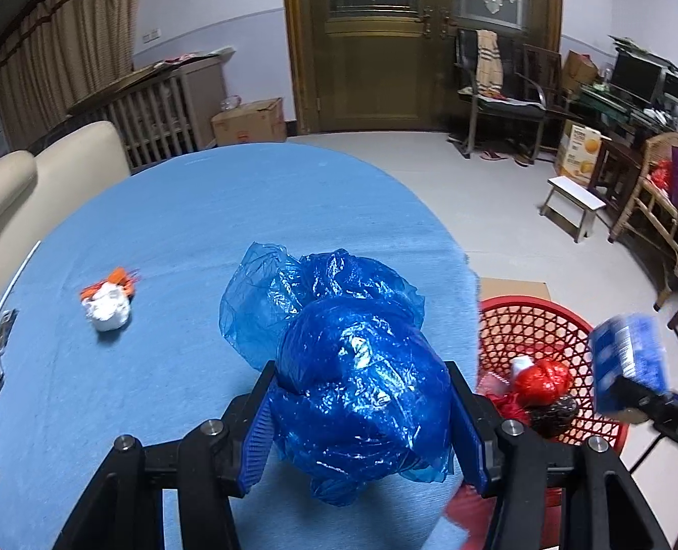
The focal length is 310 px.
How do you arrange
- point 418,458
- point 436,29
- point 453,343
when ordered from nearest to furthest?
point 418,458, point 453,343, point 436,29

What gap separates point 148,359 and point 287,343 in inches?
8.86

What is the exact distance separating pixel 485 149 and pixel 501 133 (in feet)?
1.462

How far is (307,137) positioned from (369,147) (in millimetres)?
608

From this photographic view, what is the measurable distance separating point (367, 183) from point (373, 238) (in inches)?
5.41

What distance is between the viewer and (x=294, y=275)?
0.133 m

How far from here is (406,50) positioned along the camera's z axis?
195.4cm

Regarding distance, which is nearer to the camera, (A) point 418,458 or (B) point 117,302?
(A) point 418,458

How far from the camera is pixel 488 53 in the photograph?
1.707m

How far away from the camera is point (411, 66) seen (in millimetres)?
2050

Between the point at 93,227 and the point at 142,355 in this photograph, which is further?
the point at 93,227

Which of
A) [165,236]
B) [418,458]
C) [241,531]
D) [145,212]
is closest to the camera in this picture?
[418,458]

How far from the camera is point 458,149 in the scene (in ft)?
6.840

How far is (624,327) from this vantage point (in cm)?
16.1

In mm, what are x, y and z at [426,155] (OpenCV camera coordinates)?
(607, -849, 2011)

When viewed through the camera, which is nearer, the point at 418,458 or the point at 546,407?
the point at 418,458

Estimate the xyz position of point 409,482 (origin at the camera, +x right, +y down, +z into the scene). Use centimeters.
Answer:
(4.4, 13.4, 16.4)

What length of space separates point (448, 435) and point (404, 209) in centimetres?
33.5

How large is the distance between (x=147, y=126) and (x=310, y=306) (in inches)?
92.05

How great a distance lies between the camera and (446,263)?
31.0 centimetres

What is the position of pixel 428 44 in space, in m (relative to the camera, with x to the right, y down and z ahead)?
(0.675, -1.849, 1.889)

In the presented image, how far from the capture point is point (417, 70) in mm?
2065

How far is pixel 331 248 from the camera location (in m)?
0.340
